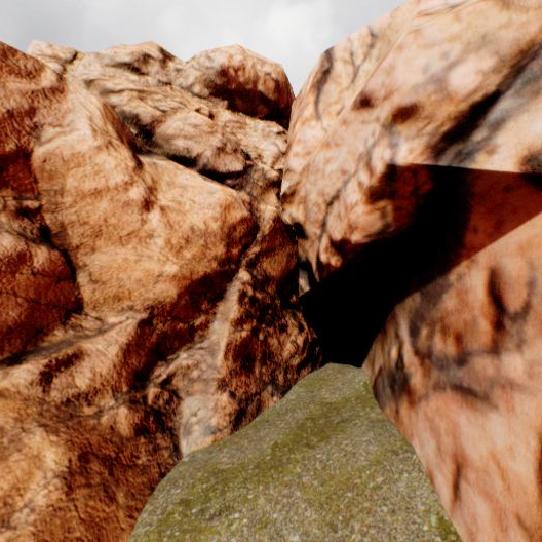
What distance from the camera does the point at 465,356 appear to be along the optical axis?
428 cm

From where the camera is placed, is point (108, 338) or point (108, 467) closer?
point (108, 467)

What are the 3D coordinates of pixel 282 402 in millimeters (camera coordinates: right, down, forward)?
(308, 3407, 8616)

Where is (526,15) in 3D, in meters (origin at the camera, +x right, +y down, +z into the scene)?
(2.76, -2.76, 3.46)

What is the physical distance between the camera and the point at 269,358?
333 inches

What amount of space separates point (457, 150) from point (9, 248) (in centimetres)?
674

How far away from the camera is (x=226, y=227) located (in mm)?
6960

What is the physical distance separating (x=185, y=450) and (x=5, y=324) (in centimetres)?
415

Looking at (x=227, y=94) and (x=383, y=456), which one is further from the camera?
(x=227, y=94)

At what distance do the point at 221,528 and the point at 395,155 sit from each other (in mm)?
5982

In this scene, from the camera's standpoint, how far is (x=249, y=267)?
766 cm

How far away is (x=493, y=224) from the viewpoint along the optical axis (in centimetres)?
397

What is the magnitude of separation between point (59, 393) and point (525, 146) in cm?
727

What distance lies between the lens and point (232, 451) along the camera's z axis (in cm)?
666

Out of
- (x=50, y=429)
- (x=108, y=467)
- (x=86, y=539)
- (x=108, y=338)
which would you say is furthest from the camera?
(x=108, y=338)

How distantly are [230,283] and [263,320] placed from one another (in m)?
1.42

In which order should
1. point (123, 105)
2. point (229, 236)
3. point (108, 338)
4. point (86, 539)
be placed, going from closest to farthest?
point (86, 539) → point (108, 338) → point (229, 236) → point (123, 105)

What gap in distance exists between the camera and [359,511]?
465 cm

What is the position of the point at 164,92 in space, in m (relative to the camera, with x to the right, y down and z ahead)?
(-3.10, -5.22, 9.49)

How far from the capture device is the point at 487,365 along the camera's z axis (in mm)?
3829

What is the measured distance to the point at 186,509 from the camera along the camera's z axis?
17.7 feet

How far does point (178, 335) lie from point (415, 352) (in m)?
4.72

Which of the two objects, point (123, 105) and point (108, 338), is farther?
point (123, 105)
